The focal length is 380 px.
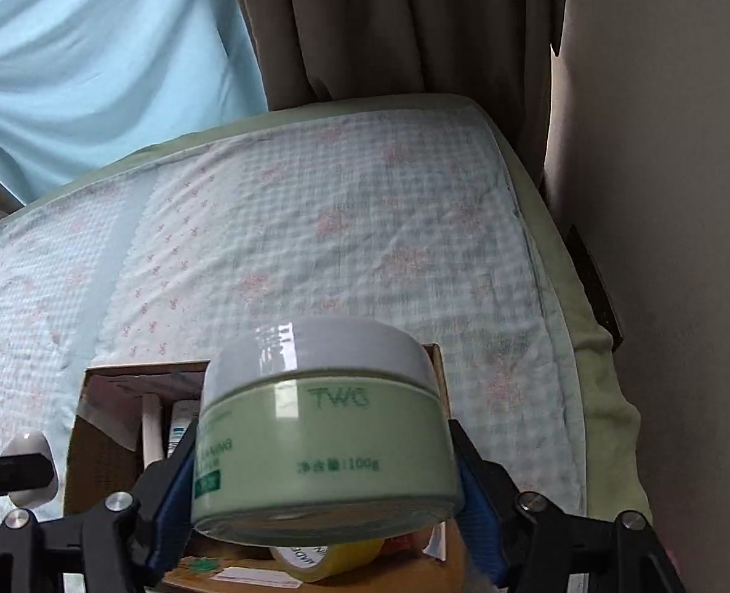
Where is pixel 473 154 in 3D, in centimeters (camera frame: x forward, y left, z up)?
(49.5, -15.6, 20.1)

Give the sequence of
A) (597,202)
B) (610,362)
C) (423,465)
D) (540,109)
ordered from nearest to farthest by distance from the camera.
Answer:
(423,465), (610,362), (597,202), (540,109)

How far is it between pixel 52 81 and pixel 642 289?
1372 millimetres

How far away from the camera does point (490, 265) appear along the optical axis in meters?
0.391

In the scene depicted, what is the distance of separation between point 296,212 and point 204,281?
146 millimetres

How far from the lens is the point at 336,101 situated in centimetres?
65.9

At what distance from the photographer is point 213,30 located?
2.223 feet

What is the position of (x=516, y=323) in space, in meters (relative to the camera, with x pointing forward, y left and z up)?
(0.347, -0.147, -0.024)

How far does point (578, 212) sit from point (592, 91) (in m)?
0.234

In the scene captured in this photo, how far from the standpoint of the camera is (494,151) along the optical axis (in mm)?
494

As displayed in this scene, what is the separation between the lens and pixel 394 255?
1.361 ft

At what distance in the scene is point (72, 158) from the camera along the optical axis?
85.1cm

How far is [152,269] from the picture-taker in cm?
46.4

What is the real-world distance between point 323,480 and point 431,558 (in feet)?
0.762

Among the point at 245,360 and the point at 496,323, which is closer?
the point at 245,360

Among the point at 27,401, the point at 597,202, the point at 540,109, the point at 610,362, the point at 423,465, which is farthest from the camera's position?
the point at 540,109

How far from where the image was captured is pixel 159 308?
42.4cm

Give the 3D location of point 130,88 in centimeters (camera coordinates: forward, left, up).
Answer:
(74.1, 58.5, 56.6)

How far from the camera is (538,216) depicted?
43.1cm

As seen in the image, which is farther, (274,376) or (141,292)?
(141,292)

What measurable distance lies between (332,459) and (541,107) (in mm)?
745

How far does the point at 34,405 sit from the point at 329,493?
1.865 ft

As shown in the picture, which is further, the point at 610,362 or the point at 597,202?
the point at 597,202
